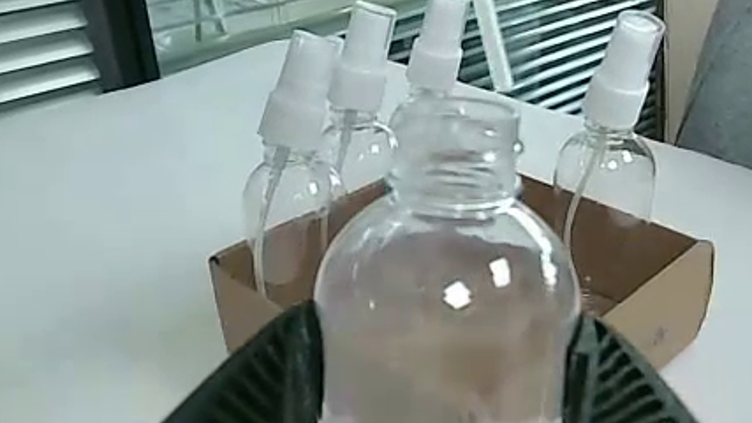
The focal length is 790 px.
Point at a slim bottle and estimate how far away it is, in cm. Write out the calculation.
Location: (293, 184)
Edge pixels: (266, 295), (328, 39)
Apparent size = √((328 - 266)² + (295 - 39)²) = 263 px
True size ≈ 10.3 cm
Distance = focal length · true size / apparent size = 790 · 10.3 / 263 = 30.9 cm
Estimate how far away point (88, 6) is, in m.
0.670
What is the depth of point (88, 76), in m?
0.687
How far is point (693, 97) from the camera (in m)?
0.563
